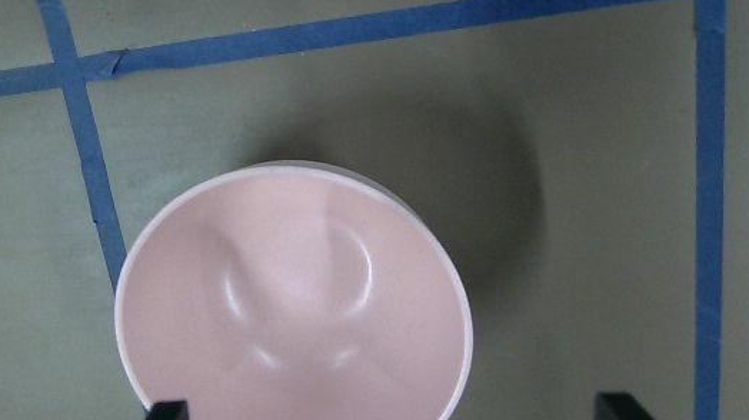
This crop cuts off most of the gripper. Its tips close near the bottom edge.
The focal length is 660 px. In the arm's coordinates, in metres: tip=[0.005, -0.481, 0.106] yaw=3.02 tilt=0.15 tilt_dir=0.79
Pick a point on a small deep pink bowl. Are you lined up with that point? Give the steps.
Small deep pink bowl: pixel (289, 300)
Going straight down, the gripper lands at: (394, 273)
Gap right in the picture ≈ -0.043 m
Gap up in the picture ≈ -0.018 m
Picture right, in the arm's axes = (cos(yaw), sin(yaw)) = (cos(3.02), sin(3.02)) = (-0.993, 0.121)
Picture up, in the arm's axes = (-sin(yaw), cos(yaw)) = (-0.121, -0.993)
Move = gap right · picture right + gap up · picture up = -0.043 · (-0.993, 0.121) + (-0.018) · (-0.121, -0.993) = (0.045, 0.013) m
Goal = tip + move = (0.005, -0.481) + (0.045, 0.013) = (0.050, -0.468) m
Distance to move = √(0.045² + 0.013²) = 0.047 m
Lined up (within 0.02 m)? 0.047 ≥ 0.02, so no
